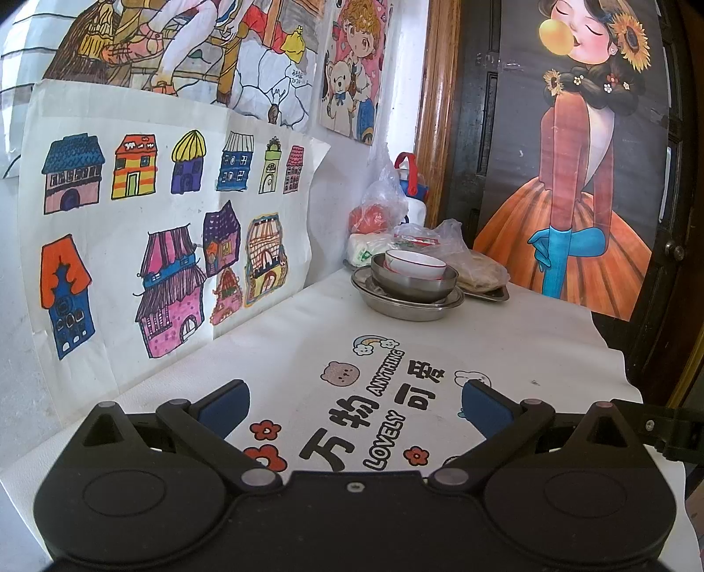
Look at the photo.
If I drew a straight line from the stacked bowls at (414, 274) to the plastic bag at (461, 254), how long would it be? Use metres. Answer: 0.175
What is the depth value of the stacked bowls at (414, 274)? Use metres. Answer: 0.433
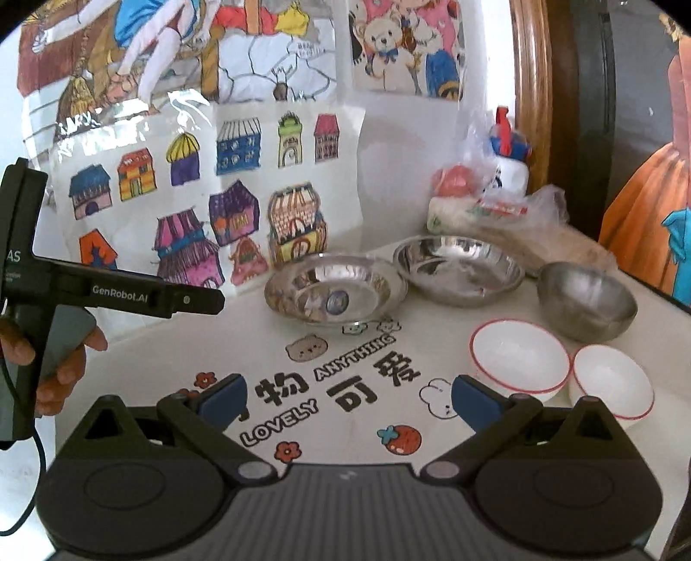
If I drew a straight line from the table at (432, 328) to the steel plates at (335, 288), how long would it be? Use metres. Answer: 0.131
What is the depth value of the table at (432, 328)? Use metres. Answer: 0.323
